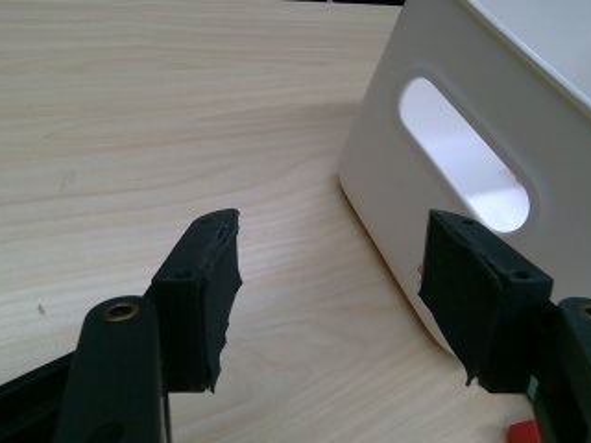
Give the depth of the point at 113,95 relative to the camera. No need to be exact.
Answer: 29 centimeters
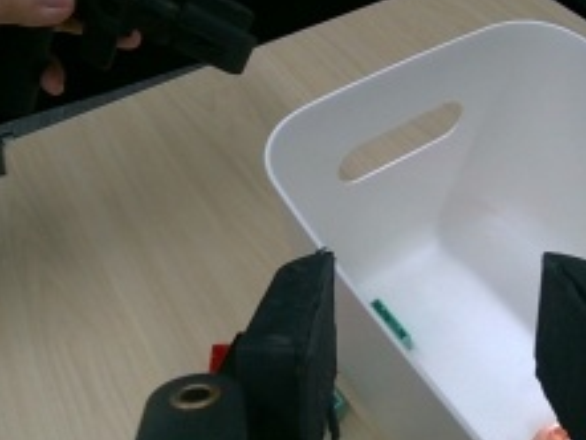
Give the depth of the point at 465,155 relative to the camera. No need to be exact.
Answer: 35 centimeters
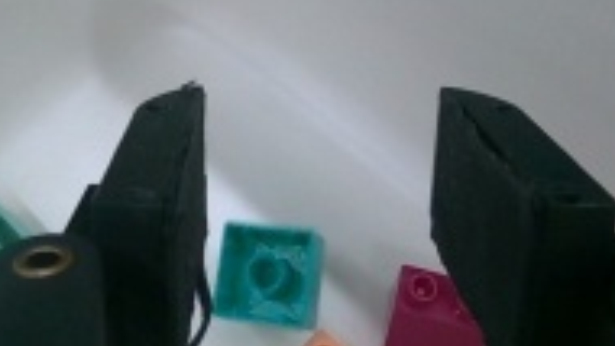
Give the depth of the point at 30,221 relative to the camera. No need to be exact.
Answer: 28 centimeters
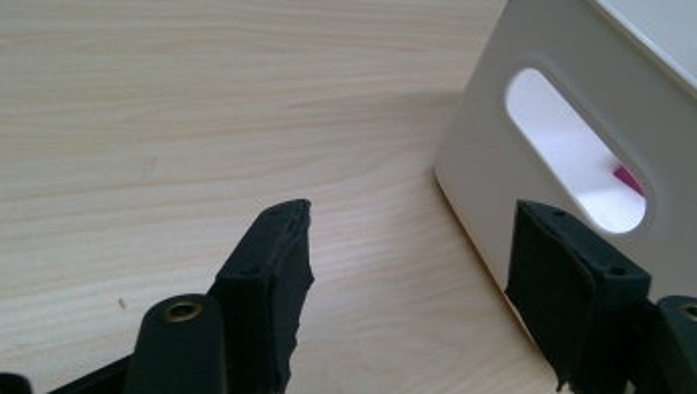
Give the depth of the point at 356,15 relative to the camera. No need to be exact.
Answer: 40 centimeters
